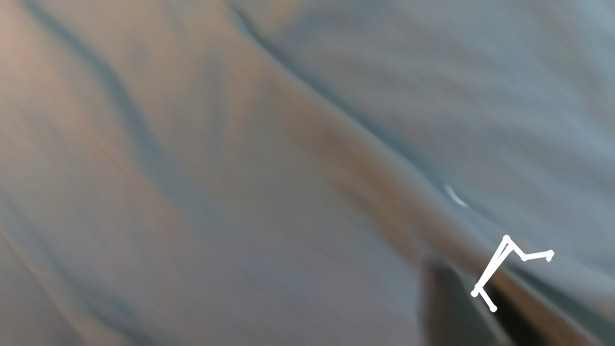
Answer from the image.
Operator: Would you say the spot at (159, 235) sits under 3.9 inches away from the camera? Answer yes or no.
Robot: no
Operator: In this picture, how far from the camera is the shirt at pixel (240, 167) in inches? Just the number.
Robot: 9.0
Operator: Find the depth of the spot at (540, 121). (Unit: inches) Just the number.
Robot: 9.2
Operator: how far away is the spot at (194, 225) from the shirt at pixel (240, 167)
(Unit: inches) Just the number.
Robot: 1.5
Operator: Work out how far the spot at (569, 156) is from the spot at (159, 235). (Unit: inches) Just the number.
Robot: 8.4
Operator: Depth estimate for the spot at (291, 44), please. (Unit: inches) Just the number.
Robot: 9.7
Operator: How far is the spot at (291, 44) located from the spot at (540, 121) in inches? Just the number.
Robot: 5.6
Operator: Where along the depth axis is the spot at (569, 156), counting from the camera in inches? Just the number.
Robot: 9.0
